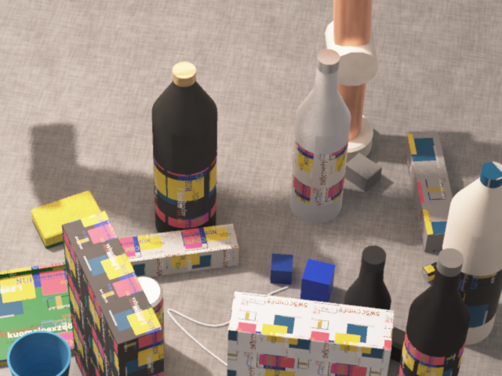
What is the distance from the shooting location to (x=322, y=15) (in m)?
2.566

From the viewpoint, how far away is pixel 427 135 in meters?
2.341

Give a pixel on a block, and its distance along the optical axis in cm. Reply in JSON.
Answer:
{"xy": [317, 281], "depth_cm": 214.9}

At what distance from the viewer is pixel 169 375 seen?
210.1 cm

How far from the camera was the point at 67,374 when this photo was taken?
201.3cm

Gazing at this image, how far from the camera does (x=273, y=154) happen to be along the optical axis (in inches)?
93.06

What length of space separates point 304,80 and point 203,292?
44.5cm

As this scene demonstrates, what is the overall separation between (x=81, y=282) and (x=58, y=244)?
365 millimetres

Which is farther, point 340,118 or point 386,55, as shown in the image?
point 386,55

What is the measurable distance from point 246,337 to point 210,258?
409 mm

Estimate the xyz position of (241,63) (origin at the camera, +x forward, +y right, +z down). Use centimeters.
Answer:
(248.9, -1.6, -19.8)

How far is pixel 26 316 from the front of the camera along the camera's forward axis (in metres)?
2.155

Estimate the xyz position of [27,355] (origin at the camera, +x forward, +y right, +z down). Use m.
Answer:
(2.051, -0.291, 0.218)

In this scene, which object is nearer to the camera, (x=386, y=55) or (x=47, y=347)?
(x=47, y=347)

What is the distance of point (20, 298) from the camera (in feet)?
7.130

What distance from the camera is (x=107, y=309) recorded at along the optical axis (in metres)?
1.811

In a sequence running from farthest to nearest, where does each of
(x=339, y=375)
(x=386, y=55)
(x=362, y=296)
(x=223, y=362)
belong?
1. (x=386, y=55)
2. (x=223, y=362)
3. (x=362, y=296)
4. (x=339, y=375)

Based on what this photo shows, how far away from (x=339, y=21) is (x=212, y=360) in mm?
496
